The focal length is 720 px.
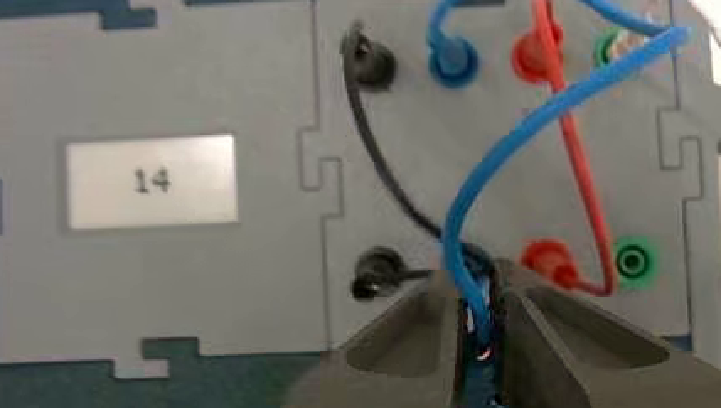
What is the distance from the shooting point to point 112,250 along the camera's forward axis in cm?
21.3

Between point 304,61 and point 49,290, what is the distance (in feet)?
0.32

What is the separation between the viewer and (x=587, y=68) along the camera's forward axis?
0.633 ft

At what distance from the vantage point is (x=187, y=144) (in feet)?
0.69

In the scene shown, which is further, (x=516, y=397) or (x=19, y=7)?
(x=19, y=7)

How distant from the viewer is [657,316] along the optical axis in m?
0.19

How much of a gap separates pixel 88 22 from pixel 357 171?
8.9cm

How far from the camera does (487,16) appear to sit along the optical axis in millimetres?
196

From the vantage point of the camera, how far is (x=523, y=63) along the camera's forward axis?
193 millimetres

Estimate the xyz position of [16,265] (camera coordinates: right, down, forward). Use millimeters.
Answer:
(-98, 17, 217)

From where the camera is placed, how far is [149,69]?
0.21 metres

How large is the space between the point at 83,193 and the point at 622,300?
0.16m

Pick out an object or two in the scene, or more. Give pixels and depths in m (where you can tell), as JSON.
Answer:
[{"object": "red wire", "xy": [580, 162]}, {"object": "red plug", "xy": [548, 262]}, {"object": "black plug", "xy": [373, 275], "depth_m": 0.200}, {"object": "black wire", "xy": [376, 162]}, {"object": "blue wire", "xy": [519, 137]}]

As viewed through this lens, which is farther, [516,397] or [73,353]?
[73,353]

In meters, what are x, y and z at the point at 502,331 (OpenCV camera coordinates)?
(0.024, 0.021, 0.120)

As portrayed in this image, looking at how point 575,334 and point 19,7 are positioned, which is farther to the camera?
point 19,7

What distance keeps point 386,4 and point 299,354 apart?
102mm

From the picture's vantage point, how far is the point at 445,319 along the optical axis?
0.11 meters
